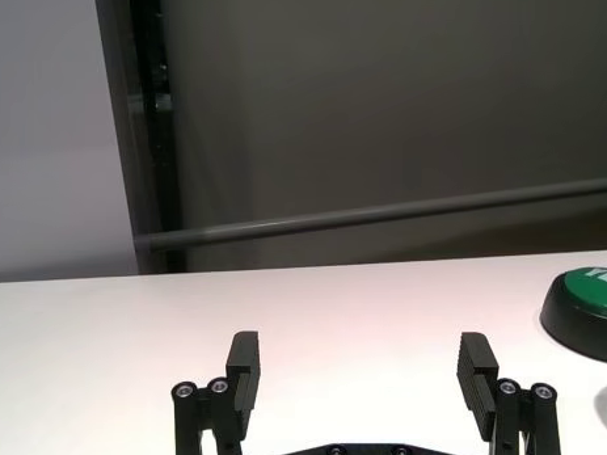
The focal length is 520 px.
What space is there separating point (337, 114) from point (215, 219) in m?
0.266

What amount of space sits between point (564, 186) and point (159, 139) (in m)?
0.635

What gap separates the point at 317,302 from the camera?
40.2 cm

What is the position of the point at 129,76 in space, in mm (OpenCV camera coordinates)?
(-215, -187, 640)

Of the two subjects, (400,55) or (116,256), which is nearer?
(116,256)

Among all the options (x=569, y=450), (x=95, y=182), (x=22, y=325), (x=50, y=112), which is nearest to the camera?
(x=569, y=450)

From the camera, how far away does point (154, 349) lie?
35.2 centimetres

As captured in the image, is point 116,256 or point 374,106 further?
point 374,106

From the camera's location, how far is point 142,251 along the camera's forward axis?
0.538 metres

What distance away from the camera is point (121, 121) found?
1.618 feet

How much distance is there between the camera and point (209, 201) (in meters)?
0.852

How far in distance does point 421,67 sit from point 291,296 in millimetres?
572

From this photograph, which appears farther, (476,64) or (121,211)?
(476,64)

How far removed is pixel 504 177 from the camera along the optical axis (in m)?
0.946

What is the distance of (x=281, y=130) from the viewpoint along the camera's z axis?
2.721 feet

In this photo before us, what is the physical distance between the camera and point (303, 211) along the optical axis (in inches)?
34.99

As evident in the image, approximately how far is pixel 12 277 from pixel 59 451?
0.815 feet

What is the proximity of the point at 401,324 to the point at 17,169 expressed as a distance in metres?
0.334

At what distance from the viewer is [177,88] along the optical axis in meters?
0.782

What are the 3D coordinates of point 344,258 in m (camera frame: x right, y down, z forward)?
(0.076, 0.057, 0.948)

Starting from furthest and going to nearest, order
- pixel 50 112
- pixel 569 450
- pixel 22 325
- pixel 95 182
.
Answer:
pixel 95 182
pixel 50 112
pixel 22 325
pixel 569 450

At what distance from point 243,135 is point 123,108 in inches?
12.27

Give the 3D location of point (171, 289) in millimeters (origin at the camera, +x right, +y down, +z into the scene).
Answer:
(-109, 50, 432)
